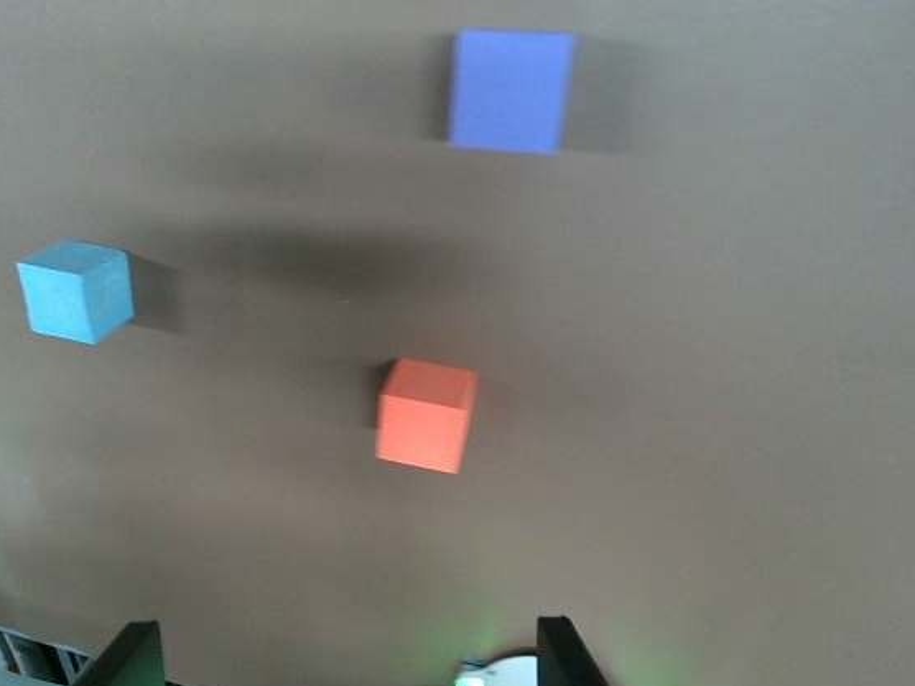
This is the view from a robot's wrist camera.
* **the blue block at (510, 73) from gripper fingertips:** 0.301 m
